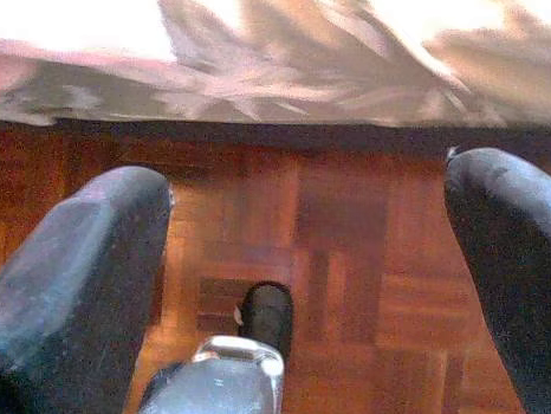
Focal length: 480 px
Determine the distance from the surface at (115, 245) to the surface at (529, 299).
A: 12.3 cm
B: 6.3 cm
B
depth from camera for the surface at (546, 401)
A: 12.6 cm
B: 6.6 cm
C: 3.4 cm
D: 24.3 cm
B
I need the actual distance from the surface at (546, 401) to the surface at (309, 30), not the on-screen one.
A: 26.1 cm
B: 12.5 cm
A
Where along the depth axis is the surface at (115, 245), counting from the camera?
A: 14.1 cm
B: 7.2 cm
B
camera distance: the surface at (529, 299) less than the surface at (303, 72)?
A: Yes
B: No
A
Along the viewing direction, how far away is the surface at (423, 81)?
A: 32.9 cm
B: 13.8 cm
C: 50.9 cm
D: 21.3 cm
A
